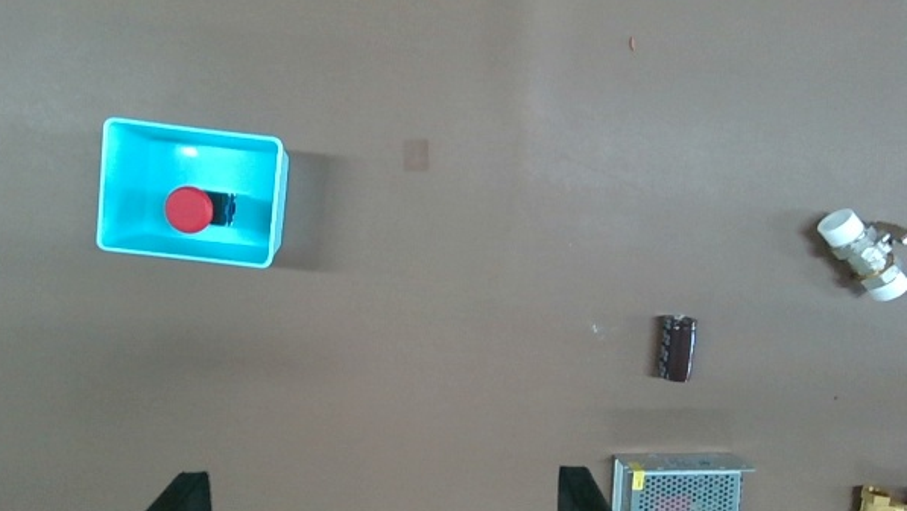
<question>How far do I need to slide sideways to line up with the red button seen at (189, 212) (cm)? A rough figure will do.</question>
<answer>18 centimetres left</answer>
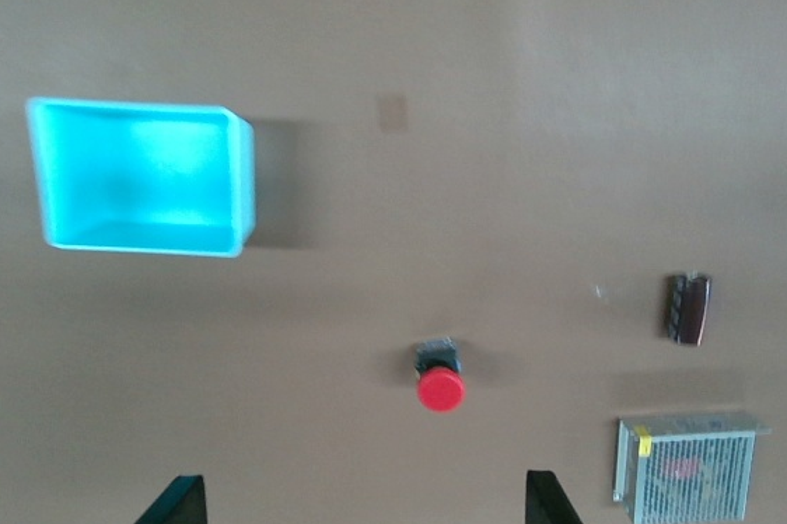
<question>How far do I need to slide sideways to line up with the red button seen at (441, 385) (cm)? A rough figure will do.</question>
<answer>4 centimetres right</answer>
